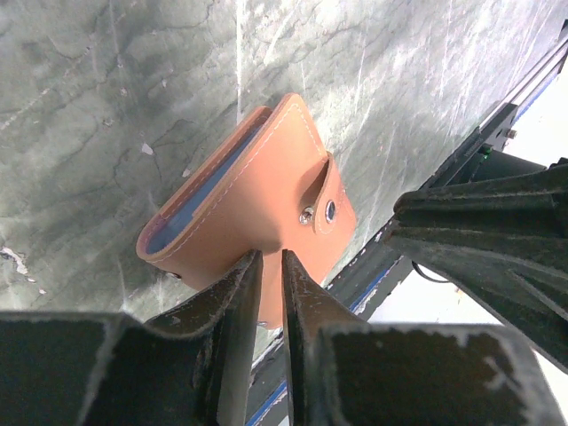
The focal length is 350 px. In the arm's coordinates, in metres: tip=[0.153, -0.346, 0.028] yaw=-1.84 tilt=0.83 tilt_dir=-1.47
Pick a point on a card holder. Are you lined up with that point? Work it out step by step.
Card holder: pixel (269, 194)
Where the gripper would land if it went straight down: (273, 251)
Error right in the image: about -0.002 m
Error up in the image: about 0.031 m
Image right, in the arm's axes = (cos(yaw), sin(yaw)) = (cos(-1.84), sin(-1.84)) = (-0.266, -0.964)
Image up, in the arm's axes = (-sin(yaw), cos(yaw)) = (0.964, -0.266)
Move = error right * image right + error up * image up = -0.002 * (-0.266, -0.964) + 0.031 * (0.964, -0.266) = (0.030, -0.006) m
Target = tip + move = (0.153, -0.346) + (0.030, -0.006) = (0.183, -0.352) m
Length of the move = sqrt(0.030^2 + (-0.006)^2) = 0.031 m
Lined up (within 0.02 m)? 0.031 >= 0.02, so no
